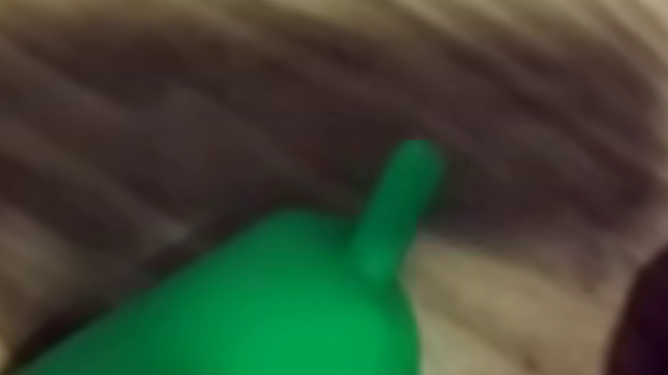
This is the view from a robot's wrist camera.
Q1. From the camera, how far is the point at <324, 173>?
A1. 15.0 centimeters or so.

Q2. Along the viewing direction, how far away is the point at <98, 276>?
A2. 15.1 centimeters.

Q3. Length of the straight line joining the point at <115, 75> and the point at <101, 119>?
A3. 0.8 centimeters or so.

Q4. I need to know if the point at <115, 75> is closer than 7.3 centimeters to the camera. Return a boolean.
A4. False

Q5. Find the real distance, not the image one, between the point at <324, 173> and the point at <641, 369>.
A5. Looks like 6.7 centimeters.

Q6. Please report the distance between the lens and the point at <101, 119>.
A6. 14.8 centimeters from the camera.

